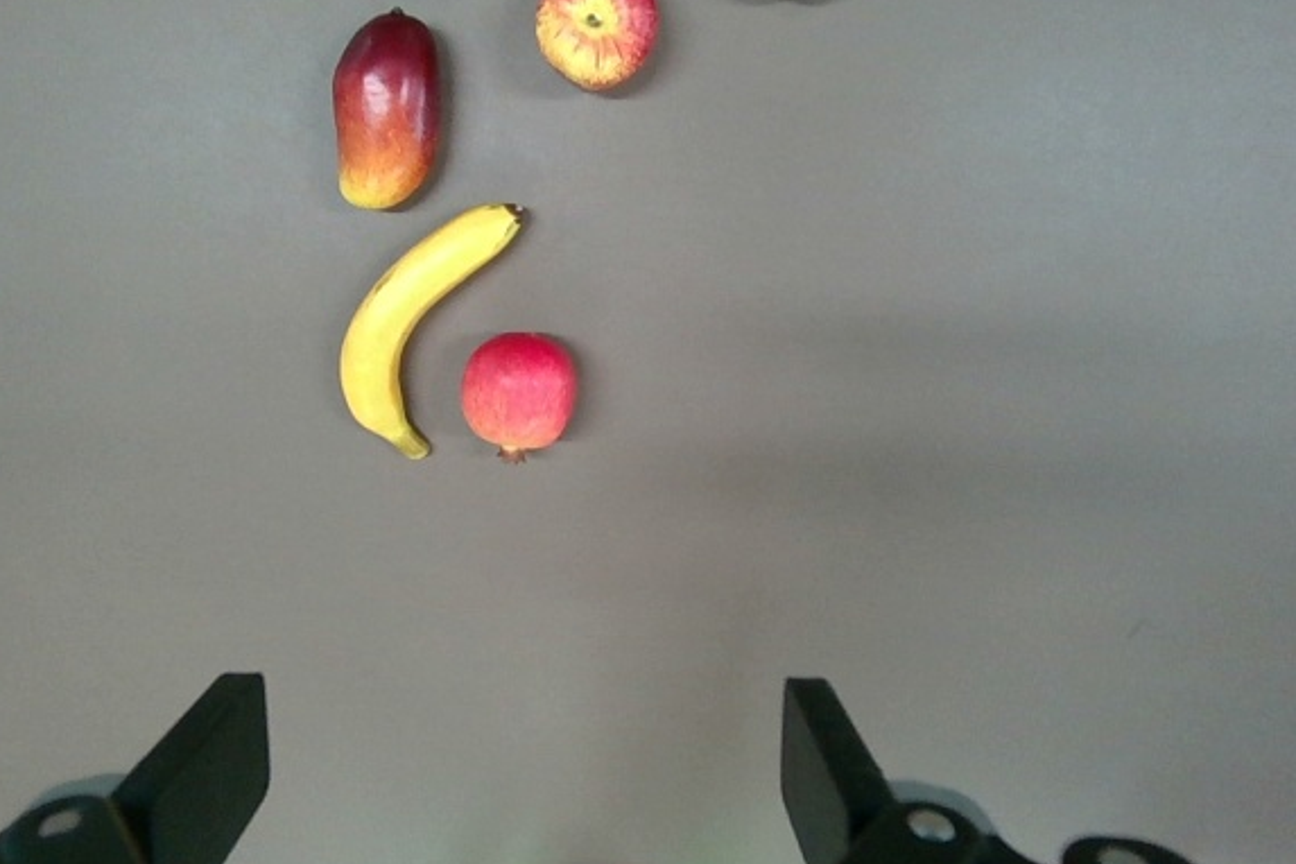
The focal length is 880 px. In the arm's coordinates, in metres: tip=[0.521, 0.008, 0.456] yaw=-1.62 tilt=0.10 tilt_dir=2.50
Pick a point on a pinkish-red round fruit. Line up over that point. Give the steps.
Pinkish-red round fruit: pixel (519, 381)
Where the gripper would land: (600, 369)
Error right in the image ≈ -0.050 m
Error up in the image ≈ 0.003 m
Image right, in the arm's axes = (cos(yaw), sin(yaw)) = (cos(-1.62), sin(-1.62)) = (-0.049, -0.999)
Image up, in the arm's axes = (-sin(yaw), cos(yaw)) = (0.999, -0.049)
Move = error right × image right + error up × image up = -0.050 × (-0.049, -0.999) + 0.003 × (0.999, -0.049) = (0.005, 0.050) m
Goal = tip + move = (0.521, 0.008) + (0.005, 0.050) = (0.526, 0.058) m
Distance to move = √(0.005² + 0.050²) = 0.050 m
Lined up before the move (within 0.02 m)? 0.050 ≥ 0.02, so no
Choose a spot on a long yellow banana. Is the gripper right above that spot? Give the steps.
Long yellow banana: pixel (473, 236)
Where the gripper would land: (600, 369)
Error right in the image ≈ -0.081 m
Error up in the image ≈ 0.094 m
Image right, in the arm's axes = (cos(yaw), sin(yaw)) = (cos(-1.62), sin(-1.62)) = (-0.049, -0.999)
Image up, in the arm's axes = (-sin(yaw), cos(yaw)) = (0.999, -0.049)
Move = error right × image right + error up × image up = -0.081 × (-0.049, -0.999) + 0.094 × (0.999, -0.049) = (0.098, 0.076) m
Goal = tip + move = (0.521, 0.008) + (0.098, 0.076) = (0.619, 0.084) m
Distance to move = √(0.098² + 0.076²) = 0.124 m
Lined up (within 0.02 m)? 0.124 ≥ 0.02, so no
